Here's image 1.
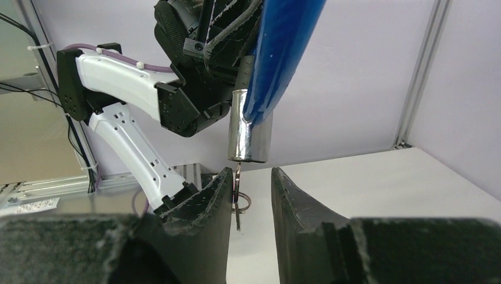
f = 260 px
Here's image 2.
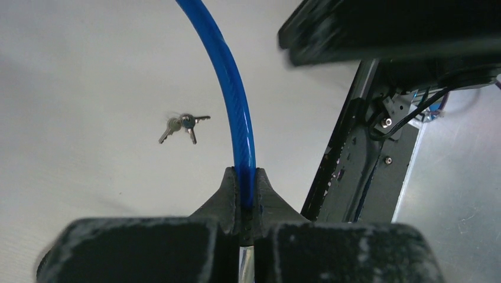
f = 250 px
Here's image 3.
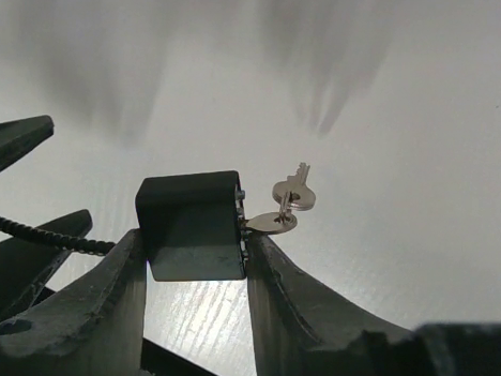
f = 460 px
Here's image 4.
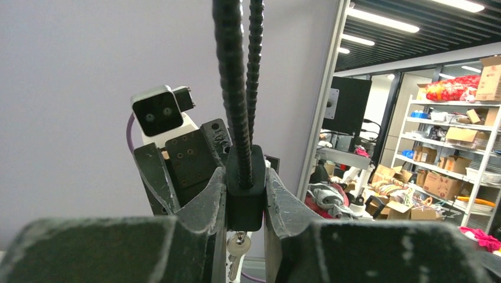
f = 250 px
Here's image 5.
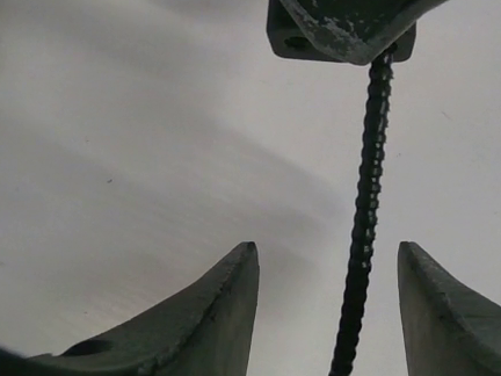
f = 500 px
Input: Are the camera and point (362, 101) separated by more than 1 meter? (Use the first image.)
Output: no
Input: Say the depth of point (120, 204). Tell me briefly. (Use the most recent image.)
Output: About 0.201 meters.
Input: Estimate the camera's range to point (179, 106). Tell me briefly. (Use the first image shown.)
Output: It's 0.298 meters away.
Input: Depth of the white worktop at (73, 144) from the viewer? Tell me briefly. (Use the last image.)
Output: 0.206 meters.
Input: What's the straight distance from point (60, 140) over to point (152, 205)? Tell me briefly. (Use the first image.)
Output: I'd say 0.575 meters.
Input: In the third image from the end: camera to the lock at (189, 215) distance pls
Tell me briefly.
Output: It's roughly 0.140 meters from the lens.
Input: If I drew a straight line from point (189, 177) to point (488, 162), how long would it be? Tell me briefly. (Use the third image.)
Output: Looks like 0.110 meters.
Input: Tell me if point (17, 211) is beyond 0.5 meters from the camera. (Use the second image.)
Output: no
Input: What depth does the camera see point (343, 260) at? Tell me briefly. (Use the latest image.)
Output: Around 0.178 meters.
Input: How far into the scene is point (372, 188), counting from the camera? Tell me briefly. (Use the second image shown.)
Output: About 0.356 meters.
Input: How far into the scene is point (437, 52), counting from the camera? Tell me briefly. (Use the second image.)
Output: 0.074 meters, roughly.
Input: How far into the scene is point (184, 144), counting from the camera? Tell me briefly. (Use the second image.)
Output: Approximately 0.282 meters.
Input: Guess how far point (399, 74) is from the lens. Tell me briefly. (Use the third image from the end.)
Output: I'd estimate 0.171 meters.
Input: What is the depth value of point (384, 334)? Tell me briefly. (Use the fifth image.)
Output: Approximately 0.175 meters.
